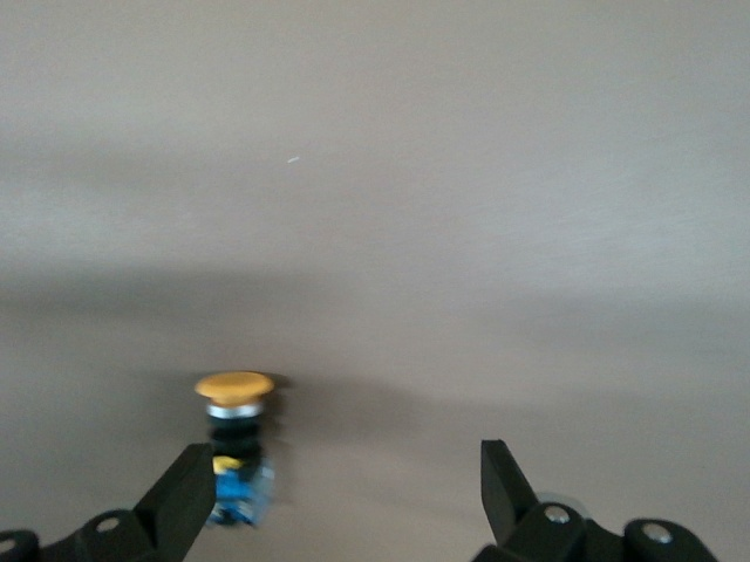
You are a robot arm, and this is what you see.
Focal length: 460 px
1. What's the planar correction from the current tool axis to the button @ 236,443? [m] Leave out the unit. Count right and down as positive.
(-0.071, 0.045)
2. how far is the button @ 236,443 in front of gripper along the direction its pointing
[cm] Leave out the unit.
9.6
